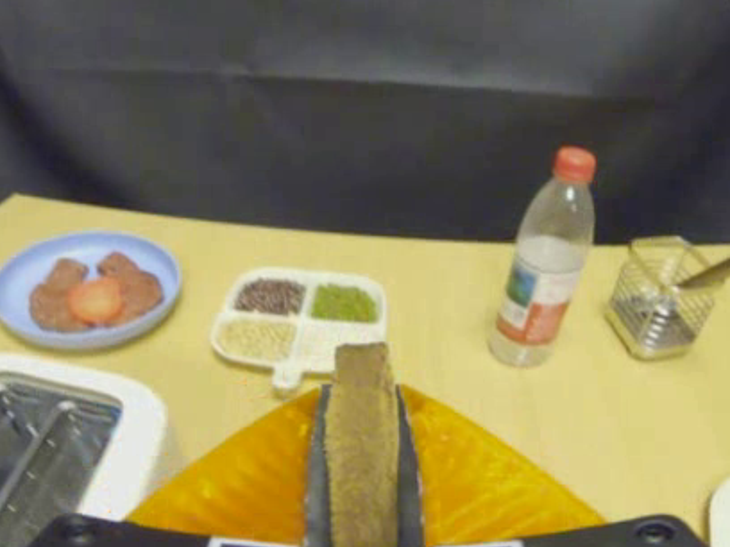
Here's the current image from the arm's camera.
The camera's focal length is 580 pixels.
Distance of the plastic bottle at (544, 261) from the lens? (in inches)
Close to 17.9 in.
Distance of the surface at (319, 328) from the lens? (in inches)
Close to 21.3 in.
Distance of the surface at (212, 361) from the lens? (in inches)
Close to 19.8 in.
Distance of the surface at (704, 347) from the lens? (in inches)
Close to 21.6 in.
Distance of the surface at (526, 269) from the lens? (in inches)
Close to 18.5 in.
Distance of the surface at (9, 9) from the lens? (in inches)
Close to 24.6 in.
